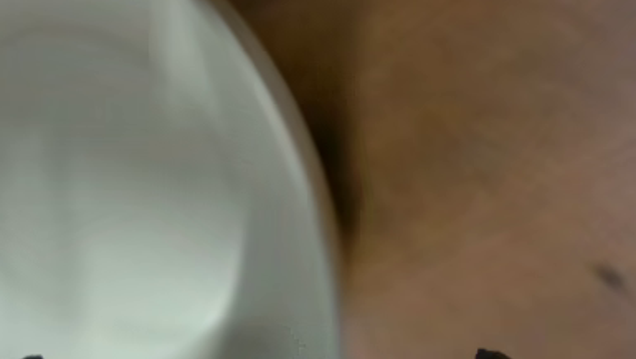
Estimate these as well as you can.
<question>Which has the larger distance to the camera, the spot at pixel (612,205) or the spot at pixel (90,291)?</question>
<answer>the spot at pixel (90,291)</answer>
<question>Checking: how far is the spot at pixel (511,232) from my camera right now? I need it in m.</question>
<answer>around 0.135 metres</answer>
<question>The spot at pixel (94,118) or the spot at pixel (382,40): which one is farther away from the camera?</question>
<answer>the spot at pixel (94,118)</answer>
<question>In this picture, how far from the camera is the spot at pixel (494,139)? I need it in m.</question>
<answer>around 0.128 metres</answer>
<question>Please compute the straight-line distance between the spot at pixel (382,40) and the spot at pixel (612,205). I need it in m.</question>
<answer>around 0.062 metres</answer>
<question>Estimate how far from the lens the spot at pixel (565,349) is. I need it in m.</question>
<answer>around 0.140 metres</answer>
